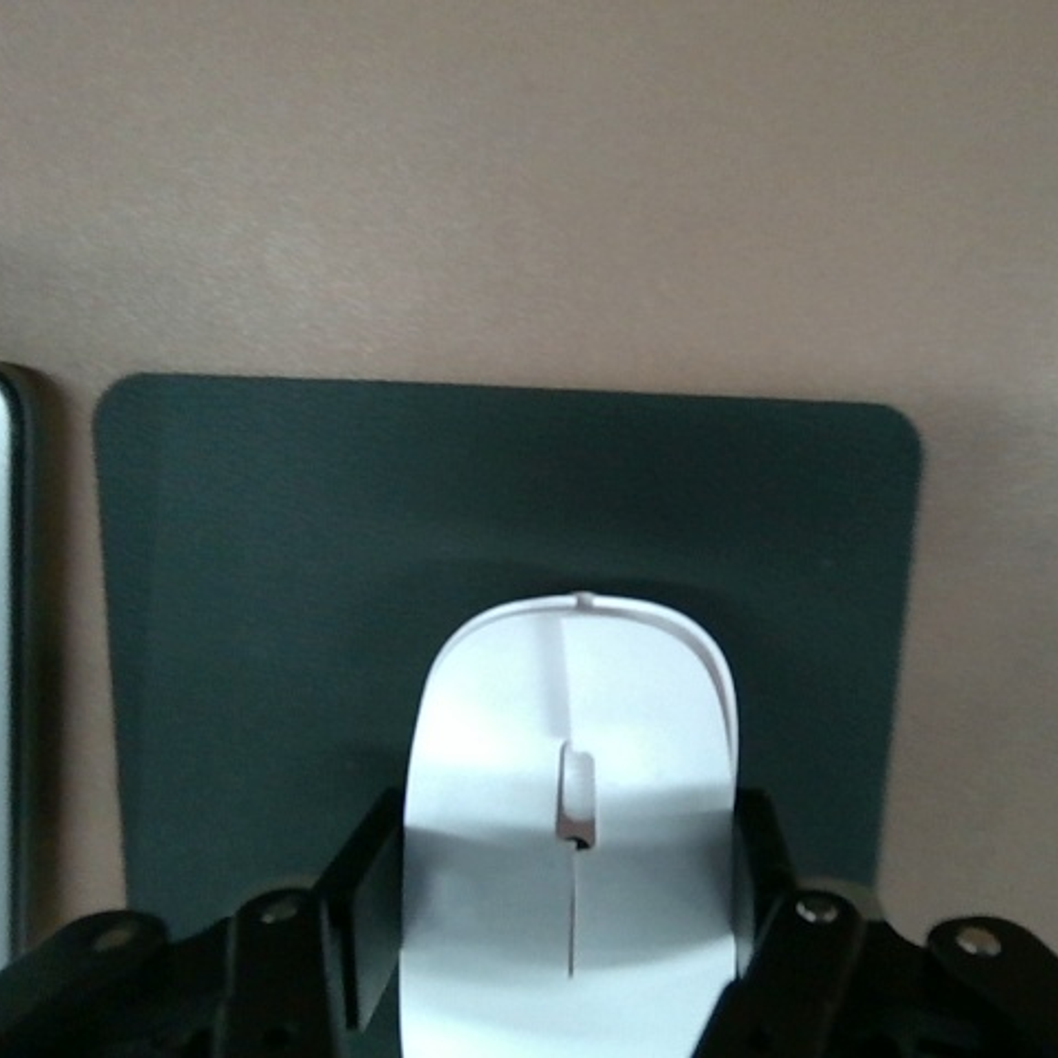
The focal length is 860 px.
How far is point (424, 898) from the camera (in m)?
0.147
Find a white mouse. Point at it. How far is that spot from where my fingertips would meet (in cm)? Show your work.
Where the fingertips would meet: pixel (572, 861), depth ≈ 16.4 cm
White mouse: pixel (571, 761), depth ≈ 14.6 cm
Ahead = object depth - fingertip depth = 14.6 - 16.4 = -1.8 cm
Right of the fingertips ≈ 0.1 cm
Down from the fingertips ≈ -2.4 cm
Straight-line distance = sqrt(ahead^2 + right^2 + down^2) = sqrt((-1.8)^2 + 0.1^2 + (-2.4)^2) = 3.0 cm
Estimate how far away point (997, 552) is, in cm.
18.0
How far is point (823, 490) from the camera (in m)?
0.175
